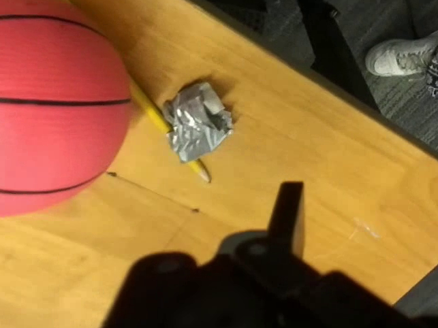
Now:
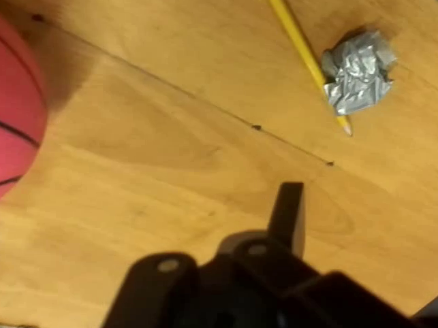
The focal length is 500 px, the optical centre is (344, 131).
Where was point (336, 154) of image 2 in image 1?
[199, 200]
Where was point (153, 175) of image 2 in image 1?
[15, 220]
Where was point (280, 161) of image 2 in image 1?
[143, 207]
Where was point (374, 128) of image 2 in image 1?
[234, 176]
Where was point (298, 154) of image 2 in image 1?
[159, 201]
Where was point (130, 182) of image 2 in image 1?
out of view
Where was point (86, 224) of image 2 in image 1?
out of view
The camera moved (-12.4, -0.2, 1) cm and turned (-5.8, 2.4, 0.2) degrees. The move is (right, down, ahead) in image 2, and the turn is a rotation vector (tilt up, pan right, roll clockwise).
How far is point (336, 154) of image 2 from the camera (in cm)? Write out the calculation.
Match in image 1: (199, 200)
Lens distortion: small
With the camera's turn undone = (199, 200) rotated by (5.8, -2.4, -0.2) degrees = (178, 150)
Parallax in x = 178 − 336 = -158 px
Pixels from centre = 178 − 344 = -166 px
Depth = (focal length × move right − pixels from centre × move ahead) / parallax = (500 × (-12.4) − (-166) × 1) / (-158) = (-6200 − (-166)) / (-158) = -6034 / (-158) = 38.2 cm
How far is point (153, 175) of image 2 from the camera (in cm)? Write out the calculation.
Match in image 1: (15, 220)
Lens distortion: small
With the camera's turn undone = (15, 220) rotated by (5.8, -2.4, -0.2) degrees = (-11, 172)
Parallax in x = -11 − 153 = -164 px
Pixels from centre = -11 − 344 = -355 px
Depth = (focal length × move right − pixels from centre × move ahead) / parallax = (500 × (-12.4) − (-355) × 1) / (-164) = (-6200 − (-355)) / (-164) = -5845 / (-164) = 35.6 cm
